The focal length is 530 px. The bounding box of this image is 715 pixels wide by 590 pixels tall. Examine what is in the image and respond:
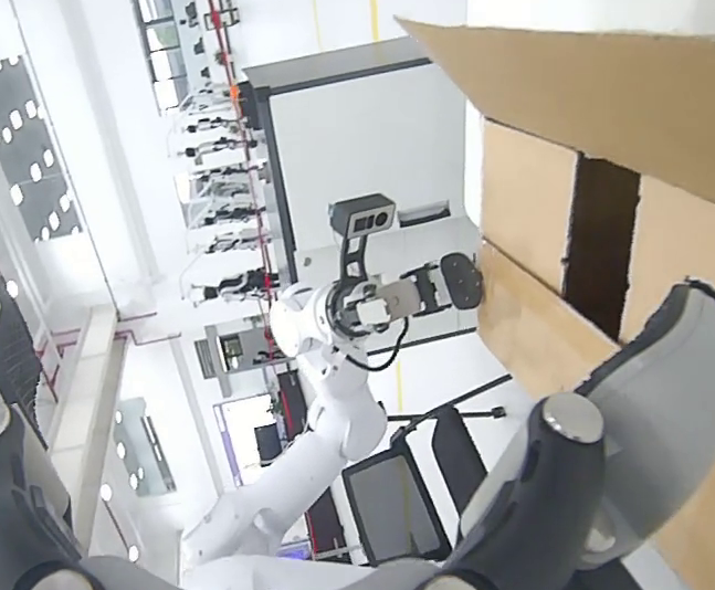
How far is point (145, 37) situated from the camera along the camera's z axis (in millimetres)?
4942

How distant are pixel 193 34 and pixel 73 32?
1258 mm

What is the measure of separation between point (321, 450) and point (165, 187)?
5568mm

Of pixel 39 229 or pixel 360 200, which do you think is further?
pixel 39 229

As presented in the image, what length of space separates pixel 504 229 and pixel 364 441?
1.634 feet

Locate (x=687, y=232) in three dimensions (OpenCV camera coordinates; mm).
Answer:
(163, -29, 286)

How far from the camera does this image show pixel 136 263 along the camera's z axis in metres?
6.214

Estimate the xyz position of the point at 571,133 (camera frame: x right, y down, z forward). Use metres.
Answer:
(0.125, -0.091, 0.321)

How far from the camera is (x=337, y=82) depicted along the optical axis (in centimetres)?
106.6

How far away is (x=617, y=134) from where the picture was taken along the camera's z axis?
10.75 inches

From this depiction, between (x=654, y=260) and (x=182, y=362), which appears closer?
(x=654, y=260)

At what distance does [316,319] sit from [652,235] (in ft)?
1.276

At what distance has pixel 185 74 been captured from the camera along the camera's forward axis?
5225 millimetres

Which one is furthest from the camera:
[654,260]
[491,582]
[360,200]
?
[360,200]

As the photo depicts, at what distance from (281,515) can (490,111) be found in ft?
2.228

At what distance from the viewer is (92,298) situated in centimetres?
641.0

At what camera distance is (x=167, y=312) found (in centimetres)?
641.4

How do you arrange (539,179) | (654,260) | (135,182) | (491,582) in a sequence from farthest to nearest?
(135,182) → (539,179) → (654,260) → (491,582)

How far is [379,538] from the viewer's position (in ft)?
6.942

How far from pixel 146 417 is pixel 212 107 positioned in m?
3.718

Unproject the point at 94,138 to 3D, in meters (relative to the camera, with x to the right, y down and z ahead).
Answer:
(-2.902, -1.626, 5.356)

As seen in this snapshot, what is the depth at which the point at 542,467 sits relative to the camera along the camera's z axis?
0.073m
